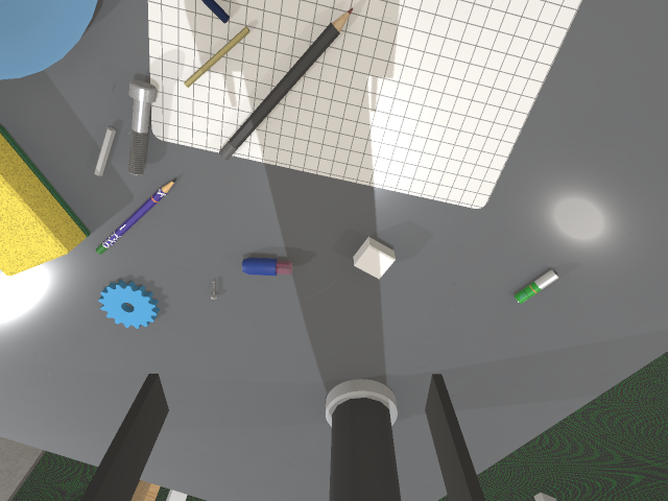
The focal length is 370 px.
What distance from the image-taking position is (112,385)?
474 mm

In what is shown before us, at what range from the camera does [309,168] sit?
1.060 ft

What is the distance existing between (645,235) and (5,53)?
0.548 meters

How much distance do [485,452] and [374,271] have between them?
0.367 meters

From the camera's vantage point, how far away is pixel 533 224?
347 millimetres

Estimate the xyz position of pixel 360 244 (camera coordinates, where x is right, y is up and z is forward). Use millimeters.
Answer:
(26, 6, 361)

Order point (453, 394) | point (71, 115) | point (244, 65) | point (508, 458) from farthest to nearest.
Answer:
point (508, 458), point (453, 394), point (71, 115), point (244, 65)

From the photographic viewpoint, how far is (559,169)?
320mm

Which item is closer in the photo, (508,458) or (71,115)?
(71,115)

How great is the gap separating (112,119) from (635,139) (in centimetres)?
42.7

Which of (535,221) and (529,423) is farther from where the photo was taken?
(529,423)

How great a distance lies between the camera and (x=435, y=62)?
279mm

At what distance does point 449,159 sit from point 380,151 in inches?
2.31

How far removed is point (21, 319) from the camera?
0.419 m

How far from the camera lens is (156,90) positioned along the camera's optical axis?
28.4 cm

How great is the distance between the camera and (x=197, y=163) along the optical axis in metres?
0.323

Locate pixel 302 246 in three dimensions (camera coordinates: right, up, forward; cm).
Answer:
(-3.1, 0.4, 36.4)
